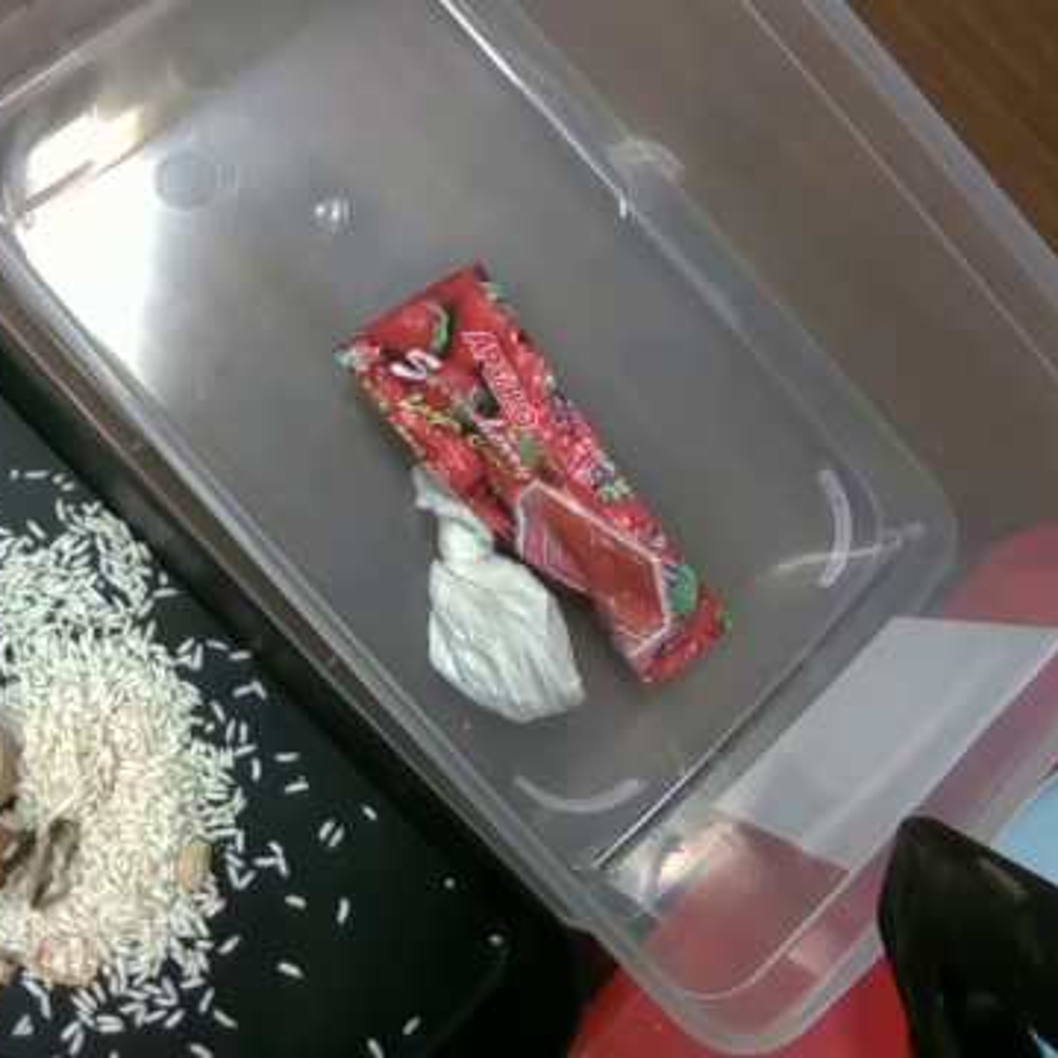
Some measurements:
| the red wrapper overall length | 134 millimeters |
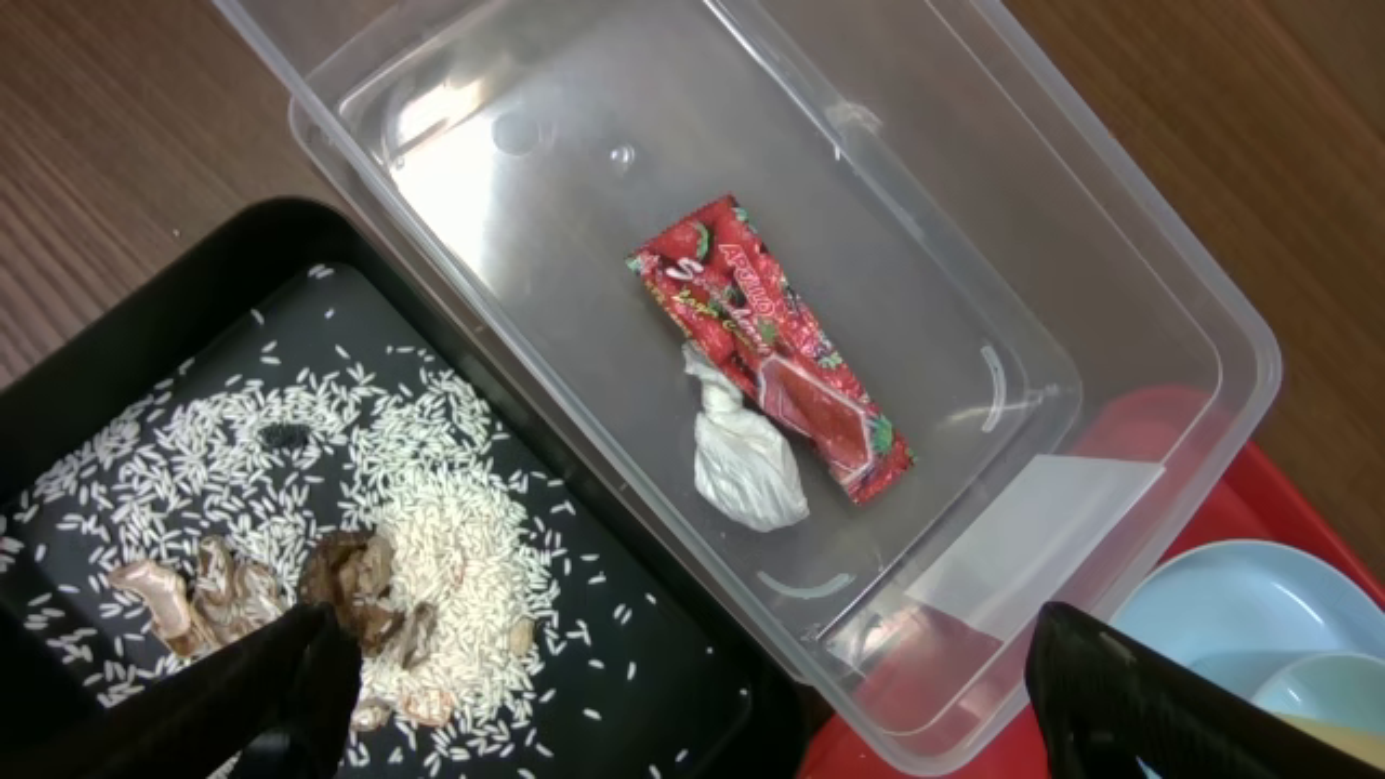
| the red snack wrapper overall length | 136 millimeters |
